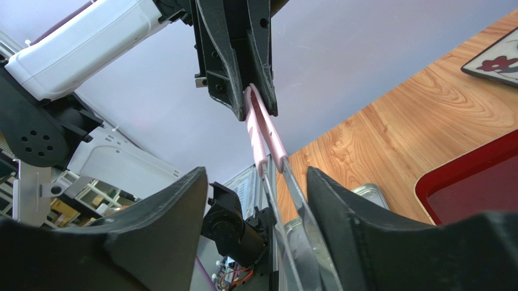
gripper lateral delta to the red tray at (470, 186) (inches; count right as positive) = +10.1
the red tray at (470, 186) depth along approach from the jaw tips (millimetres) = 75
